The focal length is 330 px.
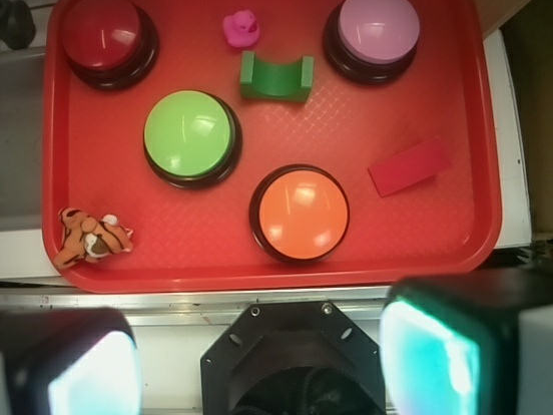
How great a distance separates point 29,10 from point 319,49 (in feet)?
0.888

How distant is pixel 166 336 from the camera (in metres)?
0.278

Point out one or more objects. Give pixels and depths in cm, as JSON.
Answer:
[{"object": "pink button", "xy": [377, 26], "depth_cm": 27.1}, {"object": "orange button", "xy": [301, 213], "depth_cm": 25.7}, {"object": "toy tiger", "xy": [90, 237], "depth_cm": 25.9}, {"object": "pink duck", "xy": [241, 27], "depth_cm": 28.0}, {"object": "red button", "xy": [100, 31], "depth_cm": 26.1}, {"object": "red block", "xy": [409, 167], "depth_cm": 29.5}]

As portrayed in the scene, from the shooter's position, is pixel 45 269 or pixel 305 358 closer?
pixel 305 358

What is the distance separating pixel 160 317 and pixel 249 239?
102mm

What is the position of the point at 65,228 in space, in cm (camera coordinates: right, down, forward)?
(-17.9, 1.7, 26.8)

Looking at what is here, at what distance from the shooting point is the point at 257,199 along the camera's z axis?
0.858 feet

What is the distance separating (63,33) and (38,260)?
200 mm

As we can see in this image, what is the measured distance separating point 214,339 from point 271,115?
0.202 meters

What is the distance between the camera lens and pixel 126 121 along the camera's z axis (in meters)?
0.289

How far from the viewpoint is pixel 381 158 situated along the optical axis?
300 mm

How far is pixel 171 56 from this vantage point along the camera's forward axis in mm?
295

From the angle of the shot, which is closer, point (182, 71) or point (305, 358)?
point (305, 358)

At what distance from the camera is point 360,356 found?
26.4 centimetres

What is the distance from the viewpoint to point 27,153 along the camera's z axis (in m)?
0.286

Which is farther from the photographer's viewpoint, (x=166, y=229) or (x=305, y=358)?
(x=166, y=229)

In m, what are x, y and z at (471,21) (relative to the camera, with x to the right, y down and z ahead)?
(0.183, -0.174, 0.298)

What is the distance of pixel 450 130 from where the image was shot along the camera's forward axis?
307 millimetres
